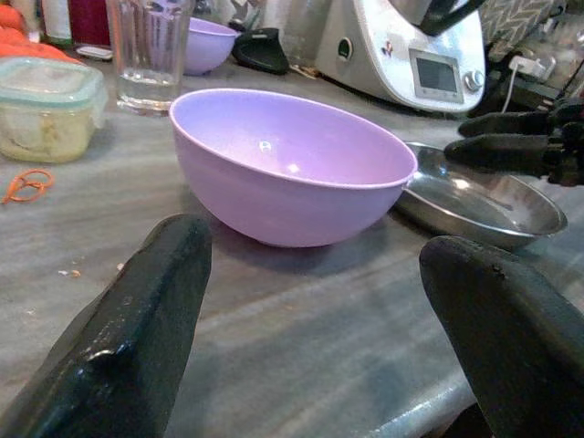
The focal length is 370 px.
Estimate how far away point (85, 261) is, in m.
0.171
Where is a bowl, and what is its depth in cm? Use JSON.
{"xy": [319, 163], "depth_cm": 26.9}
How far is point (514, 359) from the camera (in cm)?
6.7
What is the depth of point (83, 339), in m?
0.056
